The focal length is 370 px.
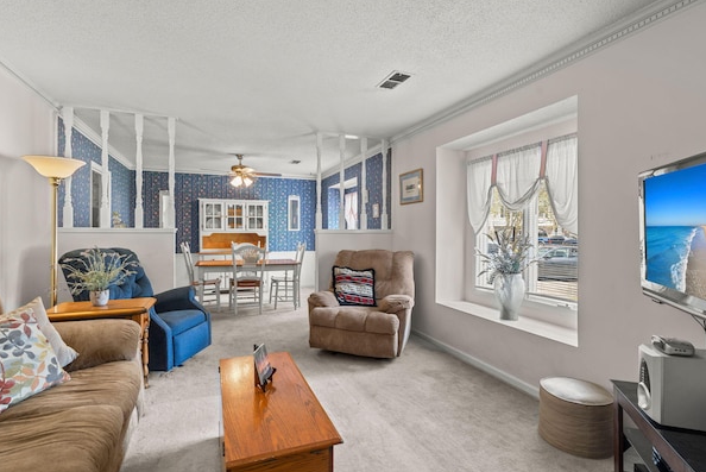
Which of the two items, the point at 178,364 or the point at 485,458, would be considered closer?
the point at 485,458

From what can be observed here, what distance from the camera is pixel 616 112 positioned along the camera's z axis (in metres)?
2.22

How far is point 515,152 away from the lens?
343 cm

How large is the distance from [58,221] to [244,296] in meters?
3.31

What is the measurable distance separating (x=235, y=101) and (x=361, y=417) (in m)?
3.12

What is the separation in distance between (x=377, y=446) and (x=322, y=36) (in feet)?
8.45

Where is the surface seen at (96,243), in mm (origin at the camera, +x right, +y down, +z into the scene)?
(-2682, 75, 3875)

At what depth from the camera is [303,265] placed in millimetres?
8279

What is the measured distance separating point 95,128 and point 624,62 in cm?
557

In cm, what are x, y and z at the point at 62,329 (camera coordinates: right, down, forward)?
(-166, 54, 211)

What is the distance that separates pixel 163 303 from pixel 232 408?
2.37 metres

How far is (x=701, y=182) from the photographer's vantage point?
142cm

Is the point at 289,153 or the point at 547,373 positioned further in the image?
the point at 289,153

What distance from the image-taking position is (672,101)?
1.93 metres

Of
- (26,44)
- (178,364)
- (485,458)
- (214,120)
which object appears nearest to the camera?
(485,458)

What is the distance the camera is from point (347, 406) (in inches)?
102

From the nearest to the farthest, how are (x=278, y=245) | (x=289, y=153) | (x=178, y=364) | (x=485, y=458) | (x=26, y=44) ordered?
(x=485, y=458), (x=26, y=44), (x=178, y=364), (x=289, y=153), (x=278, y=245)

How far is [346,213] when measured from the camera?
7539mm

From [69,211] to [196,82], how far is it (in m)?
2.12

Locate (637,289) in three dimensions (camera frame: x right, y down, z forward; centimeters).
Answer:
(165, 31, 210)

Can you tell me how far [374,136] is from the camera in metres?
4.96

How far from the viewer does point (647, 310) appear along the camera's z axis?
6.70 feet

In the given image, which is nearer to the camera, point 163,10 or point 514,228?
point 163,10
